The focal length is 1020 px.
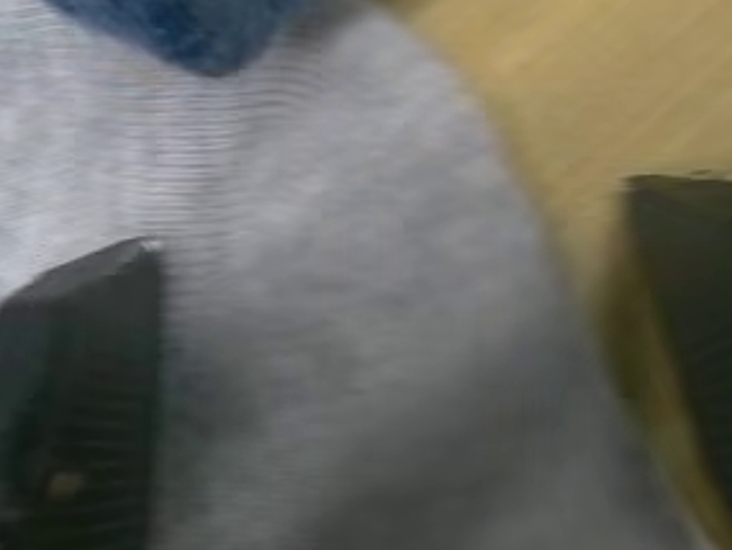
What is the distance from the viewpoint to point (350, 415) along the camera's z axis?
105 millimetres

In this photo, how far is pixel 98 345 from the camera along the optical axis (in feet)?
0.274

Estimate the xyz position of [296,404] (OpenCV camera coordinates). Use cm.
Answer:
(-0.7, 1.3, 10.6)

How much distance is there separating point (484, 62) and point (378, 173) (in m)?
0.023

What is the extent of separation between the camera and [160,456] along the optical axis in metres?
0.105

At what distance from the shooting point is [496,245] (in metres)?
0.111

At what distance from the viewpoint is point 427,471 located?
104 mm

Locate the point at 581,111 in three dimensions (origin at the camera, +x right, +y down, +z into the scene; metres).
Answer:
(0.026, -0.020, 0.122)

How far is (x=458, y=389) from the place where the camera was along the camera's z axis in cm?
10.6

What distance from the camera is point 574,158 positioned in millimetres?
120

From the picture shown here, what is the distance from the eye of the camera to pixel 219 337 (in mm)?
108

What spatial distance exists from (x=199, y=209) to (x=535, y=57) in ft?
0.150

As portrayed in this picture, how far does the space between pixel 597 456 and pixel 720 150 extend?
40 mm

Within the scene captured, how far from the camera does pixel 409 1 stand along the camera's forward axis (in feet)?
0.420

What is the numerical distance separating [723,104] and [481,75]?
2.9 cm

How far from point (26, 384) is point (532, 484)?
0.167 feet

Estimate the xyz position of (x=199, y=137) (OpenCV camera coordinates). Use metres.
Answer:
(-0.019, -0.016, 0.115)
